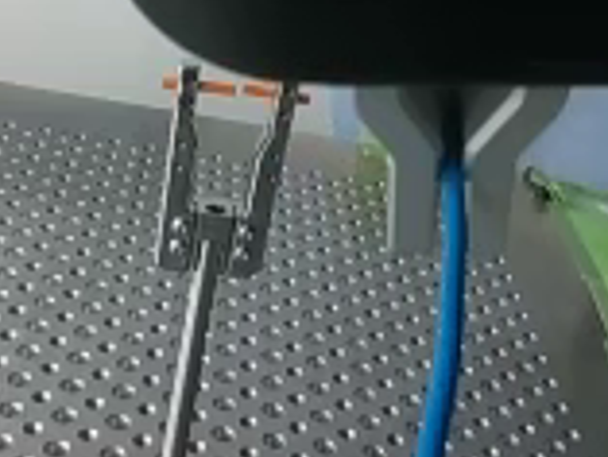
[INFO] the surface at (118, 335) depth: 20.0 in
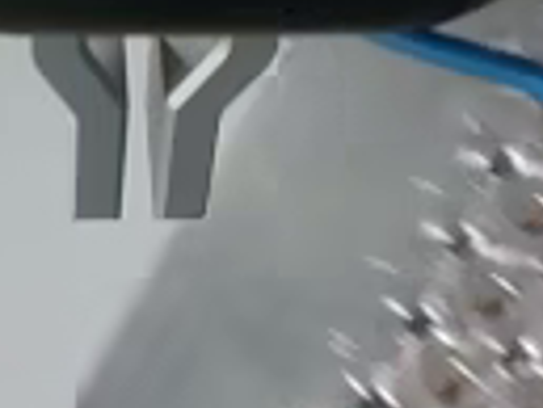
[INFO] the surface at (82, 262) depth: 44.3 in
